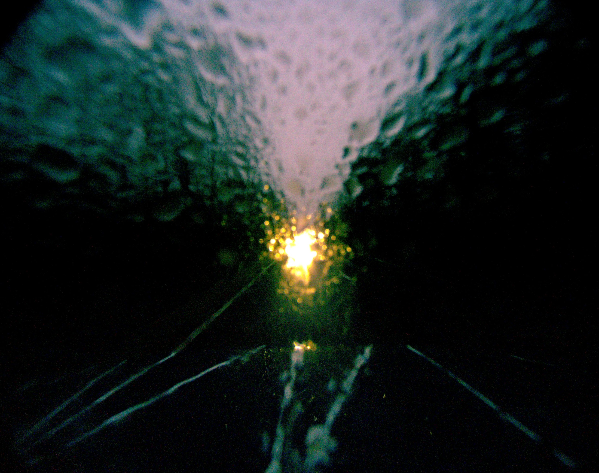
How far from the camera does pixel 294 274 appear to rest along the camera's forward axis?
928 cm

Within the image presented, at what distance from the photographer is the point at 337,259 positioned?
47.6 feet

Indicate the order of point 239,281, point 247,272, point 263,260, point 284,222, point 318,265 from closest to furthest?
point 239,281, point 247,272, point 318,265, point 263,260, point 284,222

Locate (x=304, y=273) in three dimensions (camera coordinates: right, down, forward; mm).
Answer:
(177, 1541, 9325)

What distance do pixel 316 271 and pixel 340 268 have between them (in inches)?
56.7

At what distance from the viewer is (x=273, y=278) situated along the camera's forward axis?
28.3ft

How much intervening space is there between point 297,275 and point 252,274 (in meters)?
2.37

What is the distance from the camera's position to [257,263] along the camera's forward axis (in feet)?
46.8

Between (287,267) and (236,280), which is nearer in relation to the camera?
(236,280)

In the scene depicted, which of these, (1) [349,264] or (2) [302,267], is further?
(1) [349,264]

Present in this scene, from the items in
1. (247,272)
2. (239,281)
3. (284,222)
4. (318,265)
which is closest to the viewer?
(239,281)

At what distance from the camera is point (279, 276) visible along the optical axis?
8709mm

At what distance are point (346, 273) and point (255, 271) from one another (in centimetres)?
460

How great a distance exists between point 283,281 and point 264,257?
10937 mm

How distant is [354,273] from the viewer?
9214 mm

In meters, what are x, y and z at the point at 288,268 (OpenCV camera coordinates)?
(-0.63, 1.56, 10.91)

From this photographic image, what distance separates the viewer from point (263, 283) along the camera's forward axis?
760 centimetres

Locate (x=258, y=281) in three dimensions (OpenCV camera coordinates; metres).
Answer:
(-1.62, 1.62, 8.06)

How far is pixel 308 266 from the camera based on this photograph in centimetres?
1117

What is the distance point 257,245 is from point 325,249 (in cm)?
1823

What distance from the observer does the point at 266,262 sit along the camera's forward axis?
14101 mm

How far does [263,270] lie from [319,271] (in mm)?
3126

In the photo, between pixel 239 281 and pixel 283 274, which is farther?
pixel 283 274
